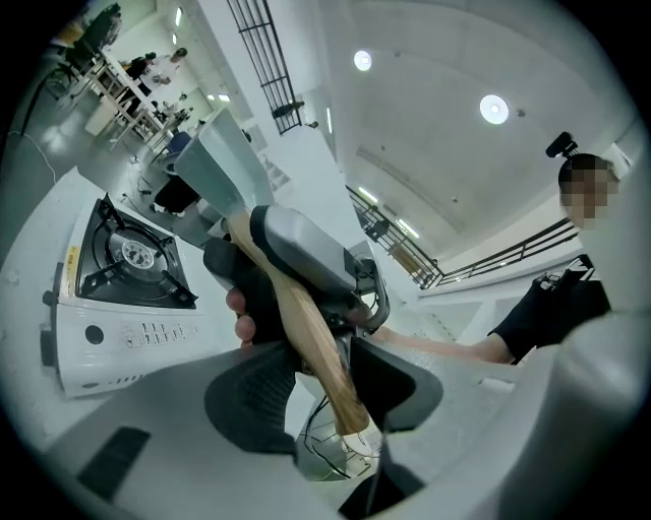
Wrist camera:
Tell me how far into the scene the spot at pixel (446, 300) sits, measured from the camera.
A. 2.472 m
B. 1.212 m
A.

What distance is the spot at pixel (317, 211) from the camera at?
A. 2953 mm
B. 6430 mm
A.

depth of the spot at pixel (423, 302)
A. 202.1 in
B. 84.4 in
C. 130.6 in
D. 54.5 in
C.

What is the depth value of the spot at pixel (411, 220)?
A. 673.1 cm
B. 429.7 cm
A.

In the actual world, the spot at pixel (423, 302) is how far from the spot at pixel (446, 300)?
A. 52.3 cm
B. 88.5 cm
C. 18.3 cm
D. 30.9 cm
B.

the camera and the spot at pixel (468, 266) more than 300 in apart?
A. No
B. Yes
A.

